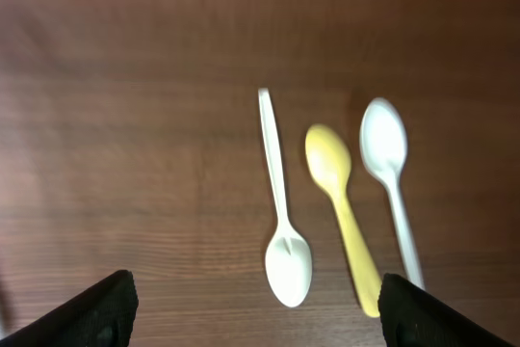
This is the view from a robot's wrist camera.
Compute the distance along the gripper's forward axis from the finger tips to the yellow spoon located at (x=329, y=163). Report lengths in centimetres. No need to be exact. 15cm
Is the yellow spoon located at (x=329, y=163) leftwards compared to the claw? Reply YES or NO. NO
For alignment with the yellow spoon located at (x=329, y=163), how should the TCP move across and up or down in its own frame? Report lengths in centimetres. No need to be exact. 5cm to the right and 2cm down
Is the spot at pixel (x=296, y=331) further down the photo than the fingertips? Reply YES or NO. YES
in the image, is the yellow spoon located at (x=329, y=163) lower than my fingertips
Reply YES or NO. NO
